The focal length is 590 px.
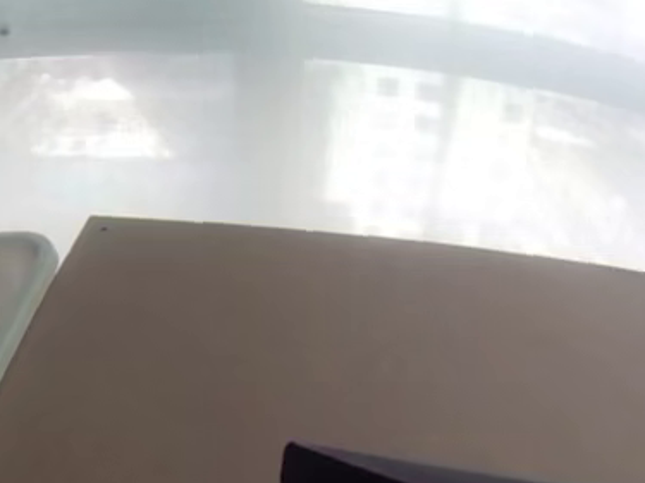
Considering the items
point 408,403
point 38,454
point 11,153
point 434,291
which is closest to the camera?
point 38,454

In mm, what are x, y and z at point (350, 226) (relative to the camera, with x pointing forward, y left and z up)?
(780, -37, 20)

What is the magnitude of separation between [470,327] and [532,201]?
0.31 m

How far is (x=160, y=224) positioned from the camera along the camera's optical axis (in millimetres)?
605

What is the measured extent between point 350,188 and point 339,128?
80mm

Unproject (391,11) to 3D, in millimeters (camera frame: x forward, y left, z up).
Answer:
(643, -94, 257)

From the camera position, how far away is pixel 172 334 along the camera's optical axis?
45.9 centimetres

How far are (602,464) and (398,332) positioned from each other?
0.21m

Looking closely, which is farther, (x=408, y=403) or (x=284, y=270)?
(x=284, y=270)

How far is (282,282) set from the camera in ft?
1.76

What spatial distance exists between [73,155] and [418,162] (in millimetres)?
442

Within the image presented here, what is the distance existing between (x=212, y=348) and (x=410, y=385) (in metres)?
0.16

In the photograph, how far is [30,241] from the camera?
1.731 feet

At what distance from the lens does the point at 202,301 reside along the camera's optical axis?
1.640ft

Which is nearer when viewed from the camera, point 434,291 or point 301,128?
point 434,291

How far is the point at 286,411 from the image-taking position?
1.327 ft

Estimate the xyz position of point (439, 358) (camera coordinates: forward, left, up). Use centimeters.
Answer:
(47.4, -9.9, -9.0)

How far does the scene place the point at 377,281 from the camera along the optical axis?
55.7 centimetres

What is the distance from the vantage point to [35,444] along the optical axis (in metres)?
0.34

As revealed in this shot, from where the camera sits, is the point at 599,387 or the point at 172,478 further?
the point at 599,387

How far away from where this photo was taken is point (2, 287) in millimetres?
542

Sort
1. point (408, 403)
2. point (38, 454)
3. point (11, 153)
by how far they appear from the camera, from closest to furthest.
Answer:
1. point (38, 454)
2. point (408, 403)
3. point (11, 153)

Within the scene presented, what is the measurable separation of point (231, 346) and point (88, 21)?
43.6 cm
